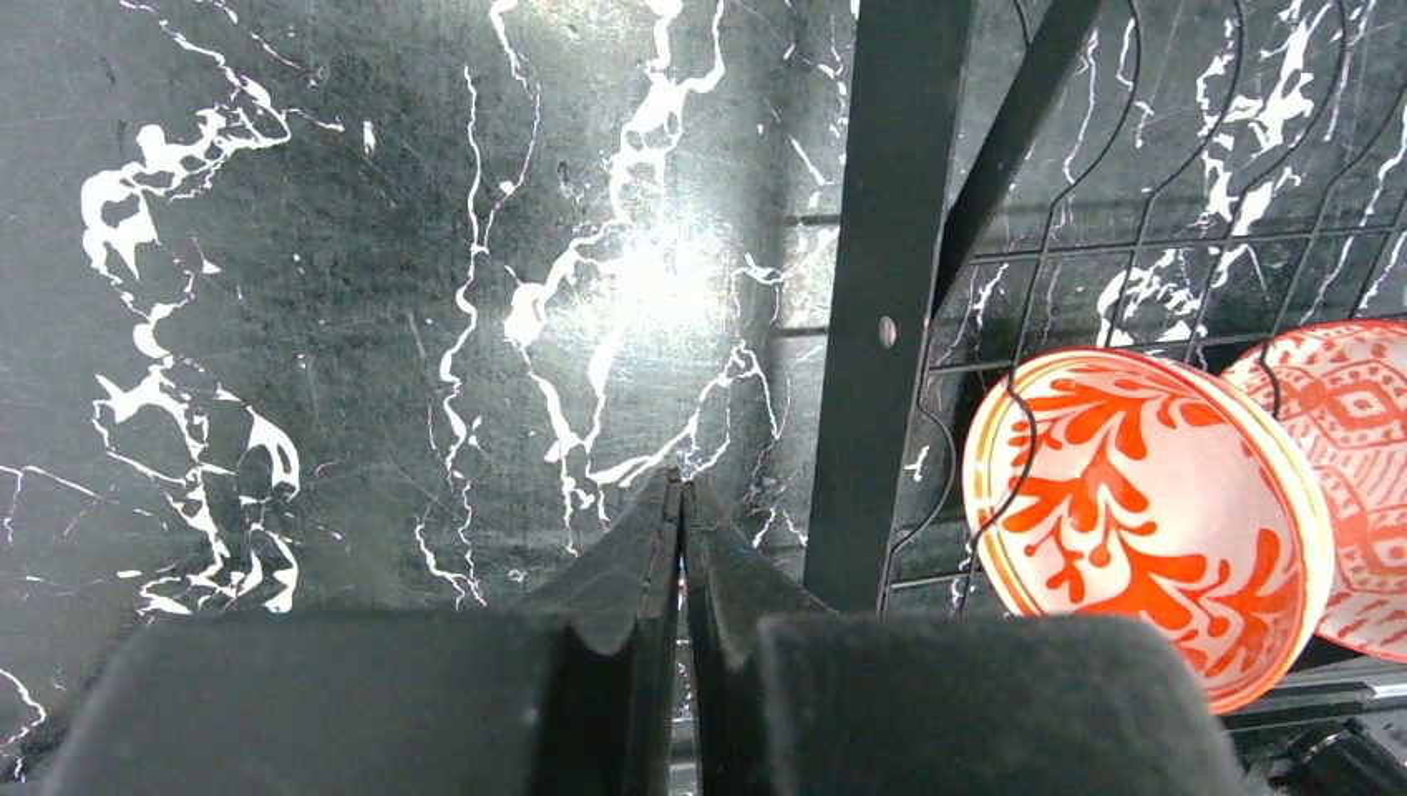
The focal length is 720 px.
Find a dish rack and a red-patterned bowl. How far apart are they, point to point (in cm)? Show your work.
Dish rack: pixel (1170, 206), depth ≈ 25.4 cm
Red-patterned bowl: pixel (1336, 364), depth ≈ 25.1 cm
Difference across the image ≈ 8.0 cm
Depth difference = 25.4 − 25.1 = 0.3 cm
Total distance = √(difference across the image² + depth difference²) = √(8.0² + 0.3²) = 8.0 cm
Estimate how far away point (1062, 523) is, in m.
0.244
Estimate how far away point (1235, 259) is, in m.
0.272
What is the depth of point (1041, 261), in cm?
25.2
